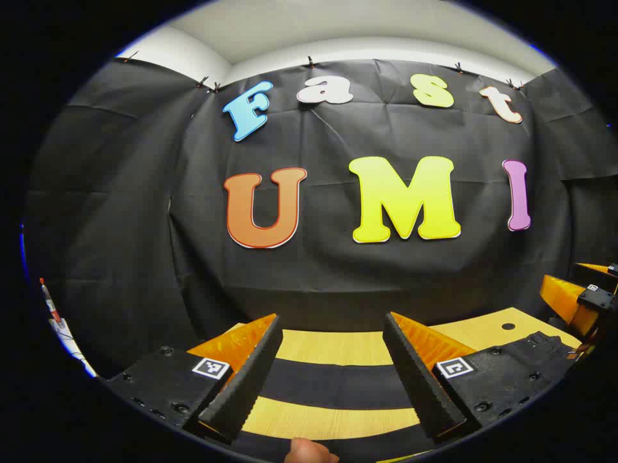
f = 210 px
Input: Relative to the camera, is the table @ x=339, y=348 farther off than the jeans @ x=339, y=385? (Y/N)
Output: Y.
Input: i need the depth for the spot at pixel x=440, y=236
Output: Around 0.541 m.
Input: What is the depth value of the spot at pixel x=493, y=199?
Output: Around 0.478 m.
